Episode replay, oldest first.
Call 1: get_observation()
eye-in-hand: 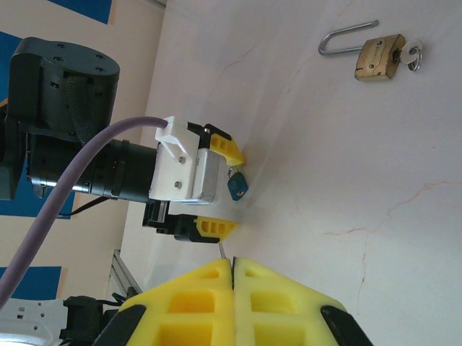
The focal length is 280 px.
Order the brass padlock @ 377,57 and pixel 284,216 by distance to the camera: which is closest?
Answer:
The brass padlock @ 377,57
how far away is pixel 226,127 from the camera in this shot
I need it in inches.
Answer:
15.2 inches
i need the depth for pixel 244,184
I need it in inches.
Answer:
12.7 inches
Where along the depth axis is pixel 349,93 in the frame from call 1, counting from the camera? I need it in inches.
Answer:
9.0 inches
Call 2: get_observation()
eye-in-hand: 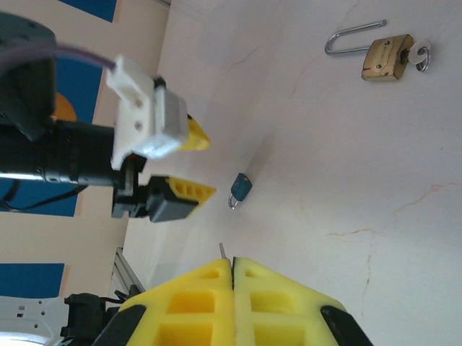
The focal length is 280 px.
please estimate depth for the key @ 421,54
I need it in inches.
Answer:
7.3 inches
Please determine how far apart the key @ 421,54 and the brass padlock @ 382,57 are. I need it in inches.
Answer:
0.9 inches
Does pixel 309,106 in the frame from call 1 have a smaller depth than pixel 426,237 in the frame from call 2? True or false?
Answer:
False
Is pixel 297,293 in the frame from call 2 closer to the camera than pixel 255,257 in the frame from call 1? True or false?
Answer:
True
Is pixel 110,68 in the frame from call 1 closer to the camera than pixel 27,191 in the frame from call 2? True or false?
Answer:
True
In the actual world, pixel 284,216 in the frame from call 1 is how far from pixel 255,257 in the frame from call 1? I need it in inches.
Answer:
2.3 inches
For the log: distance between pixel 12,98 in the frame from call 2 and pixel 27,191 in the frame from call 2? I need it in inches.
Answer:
23.7 inches
